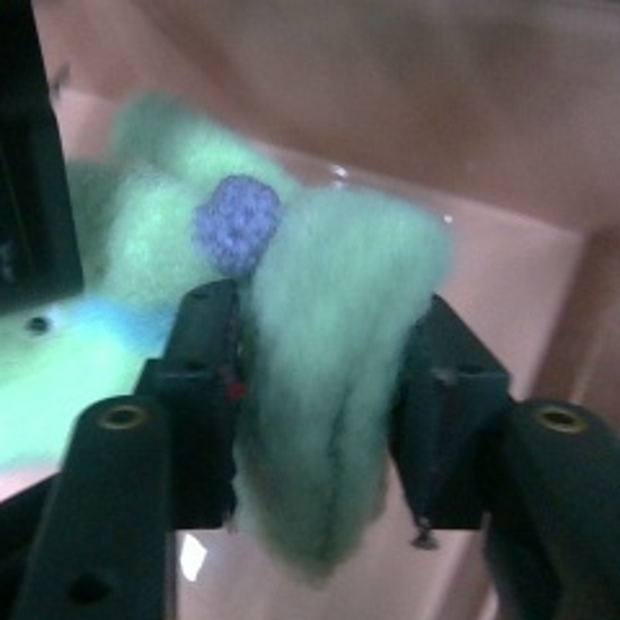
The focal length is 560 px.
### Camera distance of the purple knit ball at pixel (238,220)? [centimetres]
8.7 cm

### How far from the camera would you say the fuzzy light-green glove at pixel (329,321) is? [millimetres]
83 mm

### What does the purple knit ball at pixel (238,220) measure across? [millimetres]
12 mm

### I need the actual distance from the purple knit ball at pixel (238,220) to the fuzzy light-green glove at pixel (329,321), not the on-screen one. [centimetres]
2.1 cm

